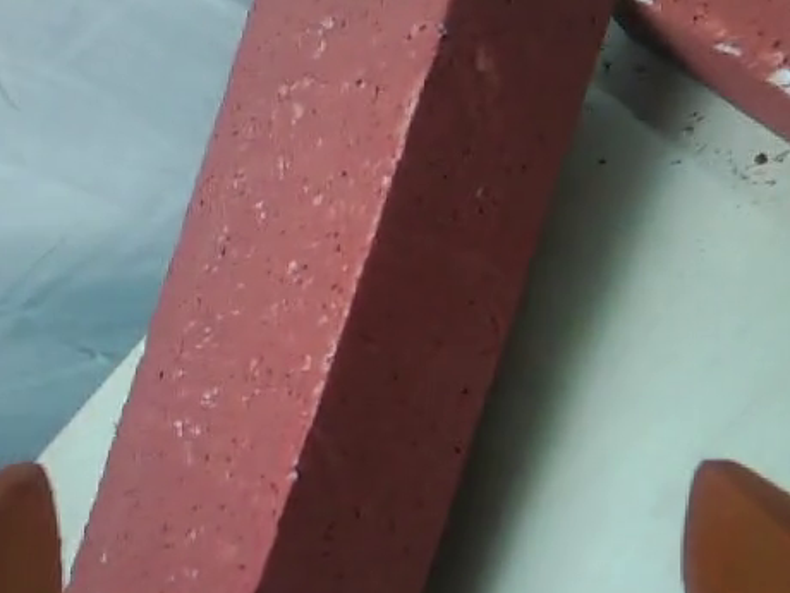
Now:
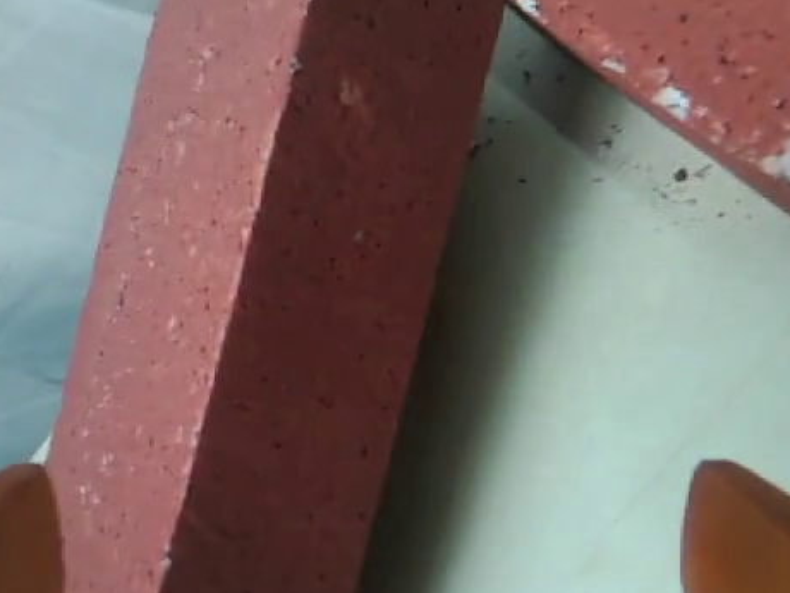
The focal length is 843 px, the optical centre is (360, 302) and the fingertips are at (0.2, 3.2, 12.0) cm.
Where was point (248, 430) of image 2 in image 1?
[372, 361]
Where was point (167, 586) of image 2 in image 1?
[292, 497]
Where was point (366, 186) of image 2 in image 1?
[489, 146]
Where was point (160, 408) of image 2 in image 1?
[280, 342]
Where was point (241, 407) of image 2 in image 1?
[368, 339]
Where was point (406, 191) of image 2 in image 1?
[521, 154]
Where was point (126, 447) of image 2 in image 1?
[236, 380]
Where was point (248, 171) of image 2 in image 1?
[387, 126]
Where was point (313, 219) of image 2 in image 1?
[443, 172]
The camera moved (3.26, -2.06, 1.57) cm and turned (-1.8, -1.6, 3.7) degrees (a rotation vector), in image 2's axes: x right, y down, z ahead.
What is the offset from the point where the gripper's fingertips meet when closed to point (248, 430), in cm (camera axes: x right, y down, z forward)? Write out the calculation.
Match in image 1: (372, 361)
Lens distortion: small
Without the rotation = (372, 361) rotated by (1.8, 1.6, -3.7) degrees = (398, 333)
Disparity in x = 398 - 248 = 150 px
Pixels from centre = 398 - 360 = 38 px
Depth = (focal length * move right - pixels from centre * move ahead) / disparity = (843 * 3.26 - 38 * 1.57) / 150 = (2748.18 - 59.66) / 150 = 2688.52 / 150 = 17.9 cm
Right of the camera = (x - centre x) * depth / focal length = (248 - 360) * 17.9 / 843 = -2.4 cm
Down from the camera = (y - centre y) * depth / focal length = (430 - 302) * 17.9 / 843 = 2.7 cm
From the fingertips = (right, down, depth) - fingertips = (-2.4, 2.7, 17.9) - (0.2, 3.2, 12.0) = (-2.6, -0.5, 5.9) cm
Would the fingertips close on that exact spot? no
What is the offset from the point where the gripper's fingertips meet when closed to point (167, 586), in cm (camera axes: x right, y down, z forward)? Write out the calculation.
Match in image 1: (292, 497)
Lens distortion: small
Without the rotation = (292, 497) rotated by (1.8, 1.6, -3.7) degrees = (328, 472)
Disparity in x = 328 - 167 = 161 px
Pixels from centre = 328 - 360 = -32 px
Depth = (focal length * move right - pixels from centre * move ahead) / disparity = (843 * 3.26 - (-32) * 1.57) / 161 = (2748.18 - (-50.24)) / 161 = 2798.42 / 161 = 17.4 cm
Right of the camera = (x - centre x) * depth / focal length = (167 - 360) * 17.4 / 843 = -4.0 cm
Down from the camera = (y - centre y) * depth / focal length = (586 - 302) * 17.4 / 843 = 5.9 cm
From the fingertips = (right, down, depth) - fingertips = (-4.0, 5.9, 17.4) - (0.2, 3.2, 12.0) = (-4.2, 2.7, 5.4) cm
Would the fingertips close on that exact spot? no
